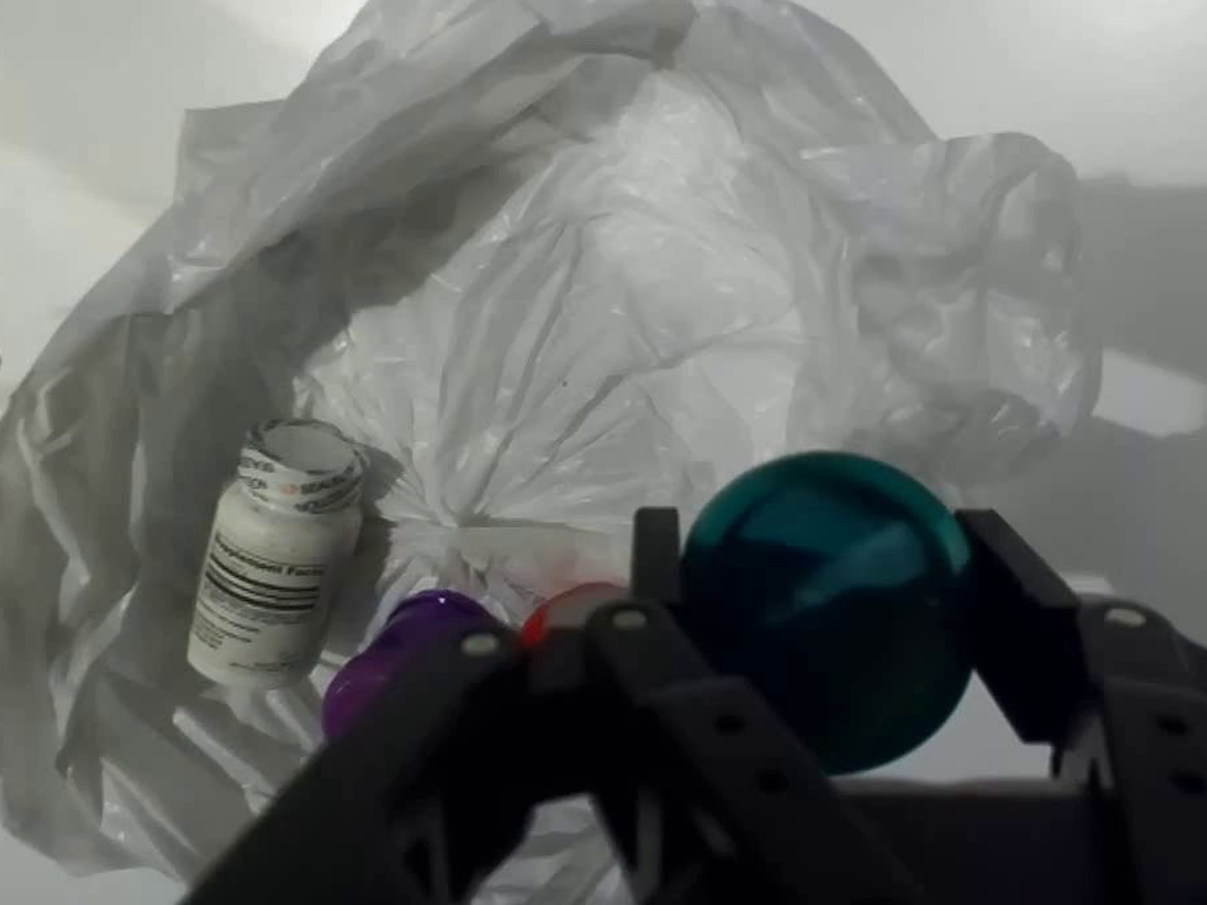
If your gaze crosses the photo side to side and lands on the white bottle at (x=267, y=575) earlier than the teal-lidded cup, which edge is it heading toward, right or left?
=> Right.
If the image were rotated by four quarter turns, would the teal-lidded cup sit on the right or left?
=> Right.
Sweeping sideways from the photo's centre, which direction gets you to the white bottle at (x=267, y=575) before you hit the edge, right or left?
=> Left.
Would a stick that only spans the distance from the camera to the teal-lidded cup be long enough to touch the white bottle at (x=267, y=575) from the camera?
=> No.
Suppose we store range-from-camera for the white bottle at (x=267, y=575) and the teal-lidded cup. Which gets the minimum of the two ranges, the white bottle at (x=267, y=575) or the teal-lidded cup?
=> The teal-lidded cup.
